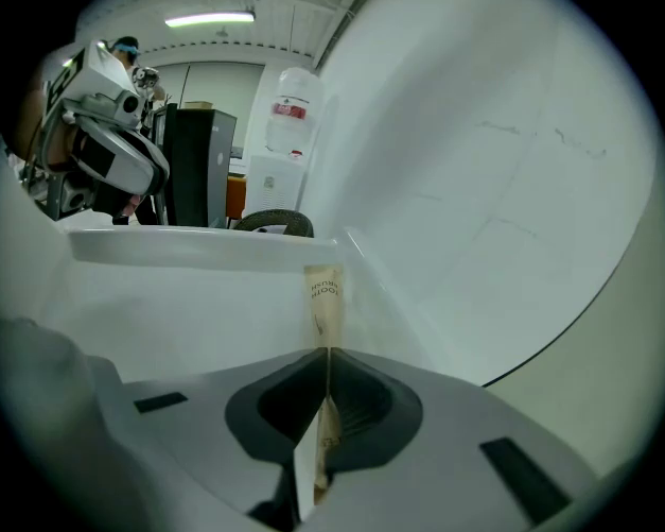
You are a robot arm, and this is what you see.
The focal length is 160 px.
**Question:** Would you say the spot at [204, 358] or the spot at [205, 213] is farther from the camera? Tell me briefly.
**Answer:** The spot at [205, 213] is deeper.

**Question:** When you look at this photo, can you tell me which of the two, the spot at [380, 329] or the spot at [215, 203], is positioned farther away from the camera that took it? Tell me briefly.
**Answer:** The more distant is the spot at [215, 203].

**Question:** Need the closer of the spot at [243, 333] and the spot at [349, 124] to the camera. Tell me briefly.
**Answer:** I'd say the spot at [243, 333].

**Question:** From the camera, how far is the spot at [466, 287]? Tell me briefly.
**Answer:** About 104 millimetres from the camera.

**Question:** Please determine how far apart the spot at [380, 329] and the spot at [466, 287] are. Tell me briefly.
**Answer:** Best guess: 90 millimetres.

